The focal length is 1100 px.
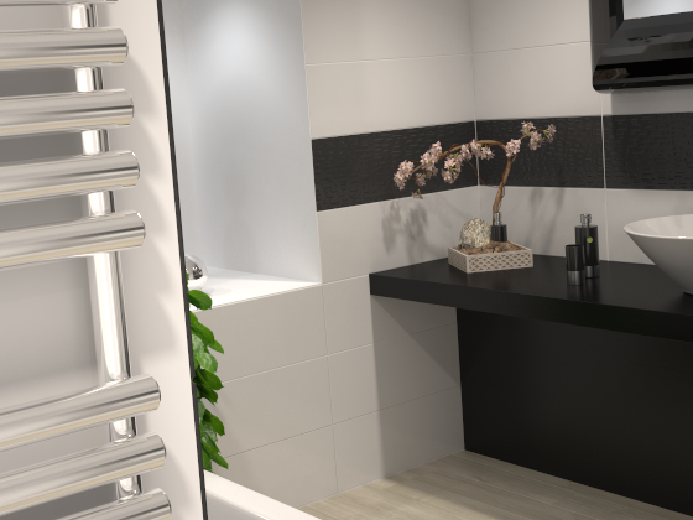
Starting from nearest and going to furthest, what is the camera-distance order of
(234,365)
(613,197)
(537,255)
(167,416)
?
1. (167,416)
2. (234,365)
3. (613,197)
4. (537,255)

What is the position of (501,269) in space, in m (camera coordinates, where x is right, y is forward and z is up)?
(0.59, 4.29, -0.03)

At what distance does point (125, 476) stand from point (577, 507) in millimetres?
3727

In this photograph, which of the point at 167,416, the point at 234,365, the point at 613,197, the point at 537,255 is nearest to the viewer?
the point at 167,416

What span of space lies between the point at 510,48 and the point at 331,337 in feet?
4.55

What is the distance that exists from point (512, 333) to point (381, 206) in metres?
0.74

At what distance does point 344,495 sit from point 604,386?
1.08m

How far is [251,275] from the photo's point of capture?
179 inches

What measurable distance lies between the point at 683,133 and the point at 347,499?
6.08 feet

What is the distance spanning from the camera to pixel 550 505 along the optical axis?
4.16m

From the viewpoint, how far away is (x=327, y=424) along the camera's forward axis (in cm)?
431

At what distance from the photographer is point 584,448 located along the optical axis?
4.32 m

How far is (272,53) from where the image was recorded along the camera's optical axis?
426cm

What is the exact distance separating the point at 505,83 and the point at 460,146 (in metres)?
0.41

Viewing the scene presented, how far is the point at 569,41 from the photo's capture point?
4292mm

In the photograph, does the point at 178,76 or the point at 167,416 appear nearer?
the point at 167,416

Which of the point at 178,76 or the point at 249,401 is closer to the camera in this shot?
the point at 249,401

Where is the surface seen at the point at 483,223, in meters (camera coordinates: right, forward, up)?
(0.54, 4.40, 0.15)

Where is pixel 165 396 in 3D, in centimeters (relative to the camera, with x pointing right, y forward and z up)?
(-12, 69, -9)

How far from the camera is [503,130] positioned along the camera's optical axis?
4.62 m

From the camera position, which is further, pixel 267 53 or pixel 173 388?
pixel 267 53

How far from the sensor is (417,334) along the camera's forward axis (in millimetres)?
4594

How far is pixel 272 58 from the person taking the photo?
14.0ft
